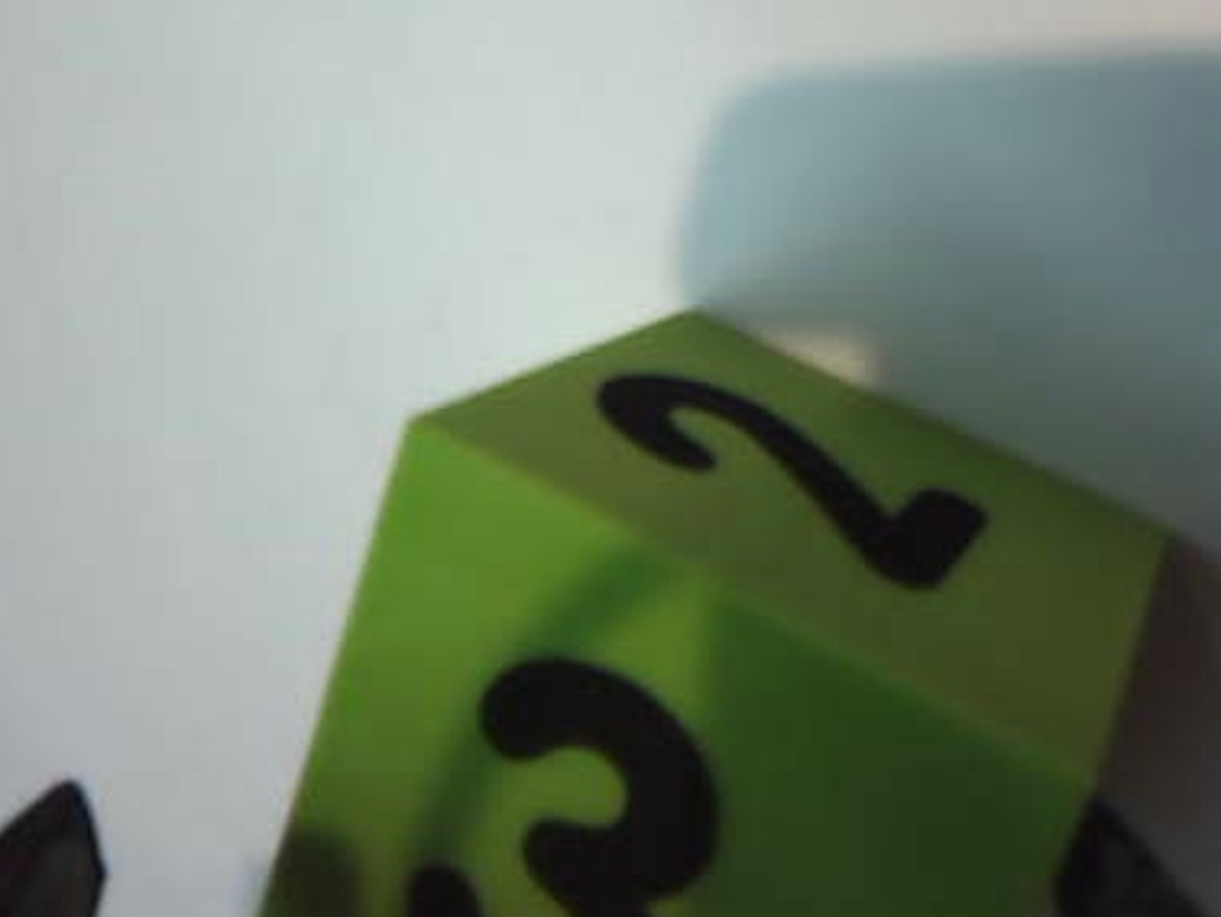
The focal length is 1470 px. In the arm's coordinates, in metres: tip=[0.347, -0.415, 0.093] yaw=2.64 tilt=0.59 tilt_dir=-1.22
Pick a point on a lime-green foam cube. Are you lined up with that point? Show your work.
Lime-green foam cube: at (704, 724)
Going straight down, the gripper lands at: (569, 844)
Gap right in the picture ≈ 0.009 m
Gap up in the picture ≈ 0.011 m
Picture right, in the arm's axes = (cos(yaw), sin(yaw)) = (cos(2.64), sin(2.64)) = (-0.877, 0.481)
Picture up, in the arm's axes = (-sin(yaw), cos(yaw)) = (-0.481, -0.877)
Move = gap right × picture right + gap up × picture up = 0.009 × (-0.877, 0.481) + 0.011 × (-0.481, -0.877) = (-0.013, -0.005) m
Goal = tip + move = (0.347, -0.415) + (-0.013, -0.005) = (0.334, -0.420) m
Length of the move = √((-0.013)² + (-0.005)²) = 0.014 m
Lined up (within 0.02 m)? 0.014 < 0.02, so yes
